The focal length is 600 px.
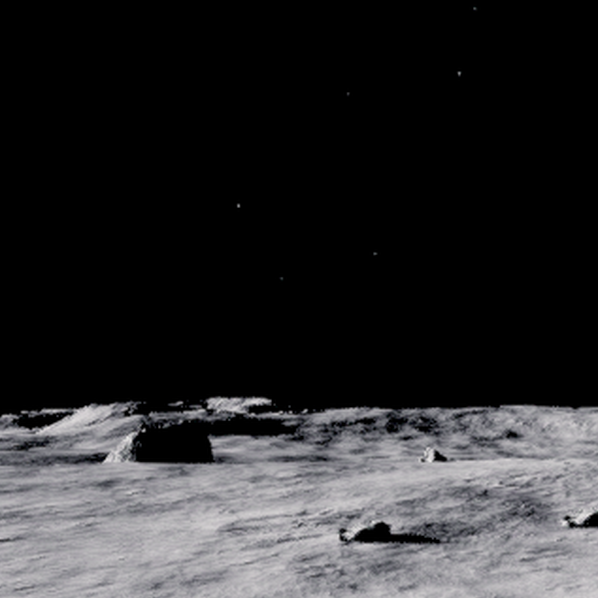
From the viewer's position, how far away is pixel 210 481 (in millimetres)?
43119

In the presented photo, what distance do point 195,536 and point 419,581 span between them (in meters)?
9.96

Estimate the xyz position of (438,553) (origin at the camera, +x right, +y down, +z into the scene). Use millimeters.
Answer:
(3432, 6636, 15449)

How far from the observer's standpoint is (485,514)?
23762 millimetres

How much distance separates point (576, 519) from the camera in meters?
19.1

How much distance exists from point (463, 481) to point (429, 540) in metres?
19.9

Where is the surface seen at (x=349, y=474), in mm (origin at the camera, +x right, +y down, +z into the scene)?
(3469, 13462, 44640)

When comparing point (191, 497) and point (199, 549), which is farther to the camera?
point (191, 497)

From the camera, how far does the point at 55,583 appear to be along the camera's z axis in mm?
12573

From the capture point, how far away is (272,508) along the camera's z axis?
27.5 meters

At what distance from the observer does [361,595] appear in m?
10.9

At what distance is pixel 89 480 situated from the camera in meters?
46.8

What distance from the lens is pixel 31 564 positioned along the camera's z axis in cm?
1485

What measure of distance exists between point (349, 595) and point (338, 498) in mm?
20451

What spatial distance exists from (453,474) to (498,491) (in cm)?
909

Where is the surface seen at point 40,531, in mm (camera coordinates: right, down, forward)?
(-9951, 9071, 21237)

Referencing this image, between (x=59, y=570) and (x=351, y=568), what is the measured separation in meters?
7.30

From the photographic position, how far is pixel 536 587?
35.8 feet

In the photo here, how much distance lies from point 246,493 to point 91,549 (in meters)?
18.1
